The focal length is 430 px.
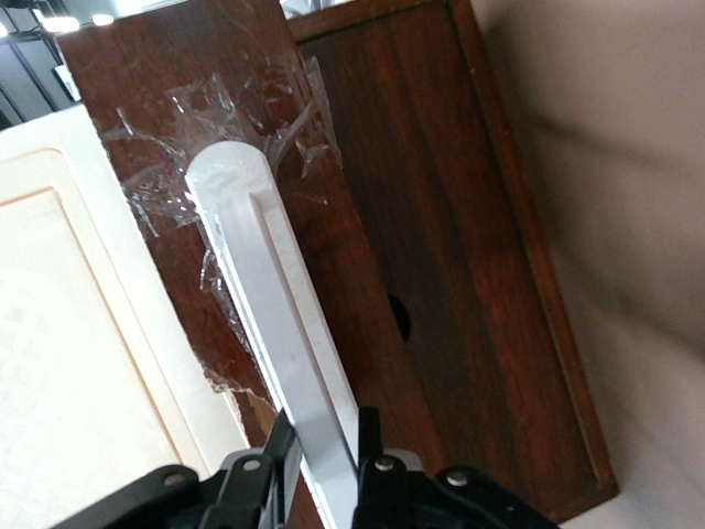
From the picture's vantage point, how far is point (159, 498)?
0.10m

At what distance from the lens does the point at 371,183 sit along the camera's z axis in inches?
9.80

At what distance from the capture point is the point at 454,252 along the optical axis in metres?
0.26

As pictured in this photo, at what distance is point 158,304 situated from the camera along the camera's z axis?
23.9cm

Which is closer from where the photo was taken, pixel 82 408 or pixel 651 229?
pixel 651 229

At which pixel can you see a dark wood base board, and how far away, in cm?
(463,254), 26.5 cm

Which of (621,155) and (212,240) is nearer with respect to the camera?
(212,240)

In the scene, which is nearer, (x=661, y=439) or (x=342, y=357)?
(x=342, y=357)

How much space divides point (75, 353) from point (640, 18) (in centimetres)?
30.3

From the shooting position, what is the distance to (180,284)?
0.546ft

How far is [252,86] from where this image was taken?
0.521ft

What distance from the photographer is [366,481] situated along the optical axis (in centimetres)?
10.8

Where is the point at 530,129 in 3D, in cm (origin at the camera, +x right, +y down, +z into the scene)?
(9.8, -7.9, 24.0)

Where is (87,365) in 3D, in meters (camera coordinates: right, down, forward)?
(-0.151, 0.054, 0.239)

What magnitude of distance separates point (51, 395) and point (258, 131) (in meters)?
0.20

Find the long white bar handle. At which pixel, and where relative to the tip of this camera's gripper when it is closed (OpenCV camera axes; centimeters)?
[270,281], offset (-1.4, -4.9, -3.1)

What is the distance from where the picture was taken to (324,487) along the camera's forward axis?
0.14 meters

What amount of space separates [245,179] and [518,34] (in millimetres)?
169

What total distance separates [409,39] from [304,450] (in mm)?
219
